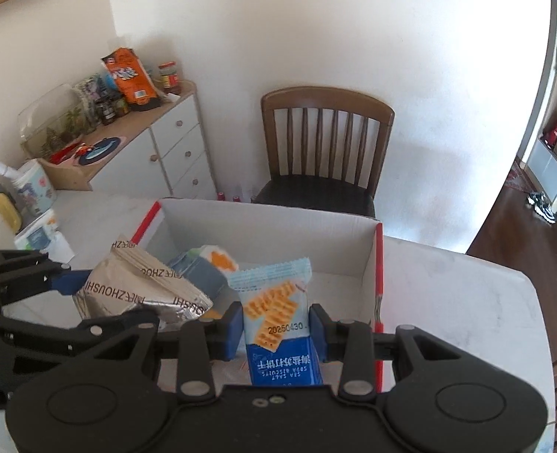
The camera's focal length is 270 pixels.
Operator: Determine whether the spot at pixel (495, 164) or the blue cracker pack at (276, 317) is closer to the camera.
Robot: The blue cracker pack at (276, 317).
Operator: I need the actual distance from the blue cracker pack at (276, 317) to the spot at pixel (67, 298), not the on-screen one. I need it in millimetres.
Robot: 420 millimetres.
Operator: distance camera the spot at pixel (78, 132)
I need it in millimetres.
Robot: 705 millimetres.
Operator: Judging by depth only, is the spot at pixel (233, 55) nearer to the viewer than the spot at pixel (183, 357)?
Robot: Nope.
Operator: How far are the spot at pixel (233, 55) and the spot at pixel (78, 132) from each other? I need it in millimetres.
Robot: 594 millimetres.
